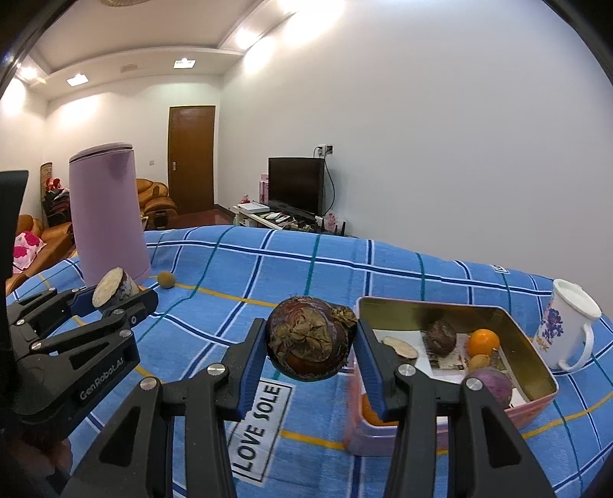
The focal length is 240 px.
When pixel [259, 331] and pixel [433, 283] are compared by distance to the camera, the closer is pixel [259, 331].
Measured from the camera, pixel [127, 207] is 27.2cm away.
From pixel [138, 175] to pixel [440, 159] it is 435.8cm.
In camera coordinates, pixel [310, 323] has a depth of 10.2cm.
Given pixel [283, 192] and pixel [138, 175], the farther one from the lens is pixel [138, 175].
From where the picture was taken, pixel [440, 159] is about 105.0cm away.
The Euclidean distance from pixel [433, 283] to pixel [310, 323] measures 25.2cm.
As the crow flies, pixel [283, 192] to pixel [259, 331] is 207.3cm.
